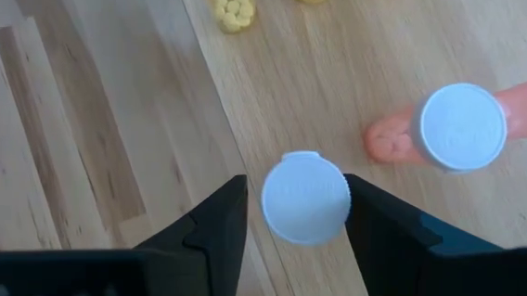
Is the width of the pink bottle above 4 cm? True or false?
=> false
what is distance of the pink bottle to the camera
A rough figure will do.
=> 9 cm.
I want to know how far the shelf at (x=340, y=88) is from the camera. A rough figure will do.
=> The depth is 16 cm.
